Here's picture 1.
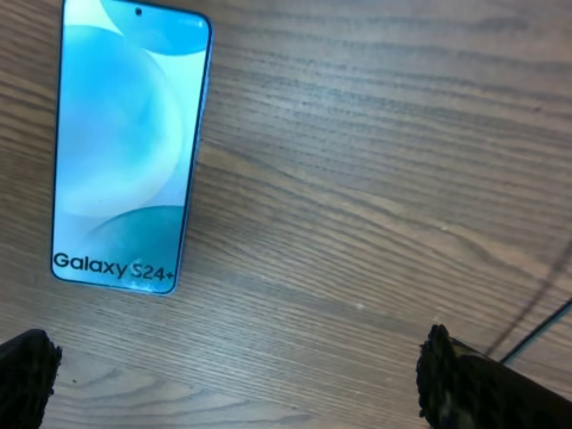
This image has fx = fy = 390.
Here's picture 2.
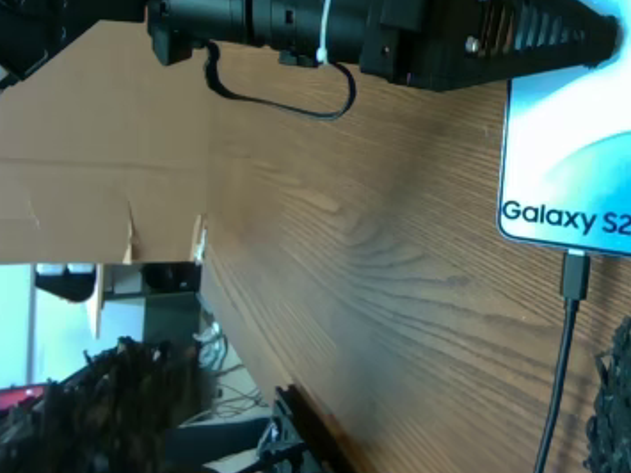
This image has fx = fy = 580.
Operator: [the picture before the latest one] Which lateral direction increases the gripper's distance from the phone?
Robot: Right.
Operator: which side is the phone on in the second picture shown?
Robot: Right.
